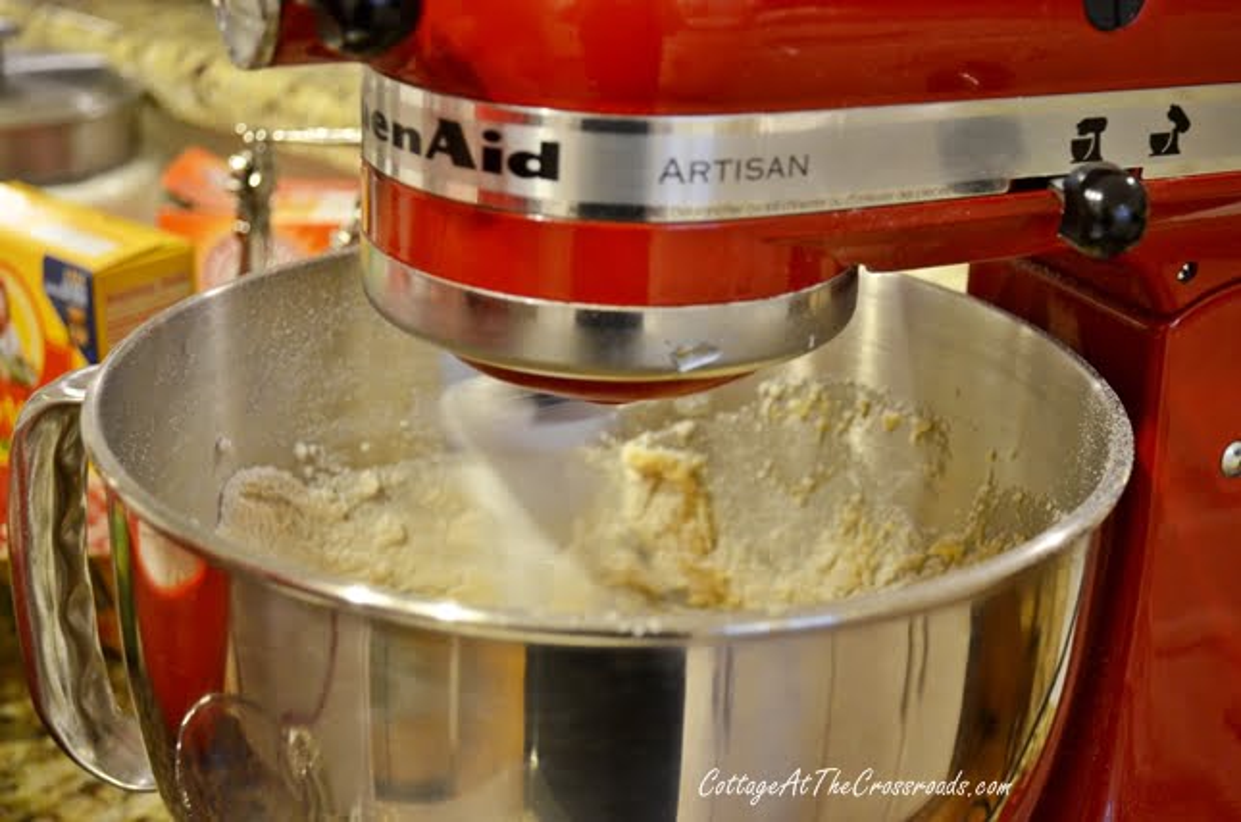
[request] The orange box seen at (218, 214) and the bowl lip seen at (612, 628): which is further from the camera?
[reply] The orange box
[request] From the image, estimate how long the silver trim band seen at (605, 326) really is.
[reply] 10.8 cm
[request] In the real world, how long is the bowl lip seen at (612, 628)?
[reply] 21.8 cm
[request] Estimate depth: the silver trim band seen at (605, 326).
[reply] 54.1 cm
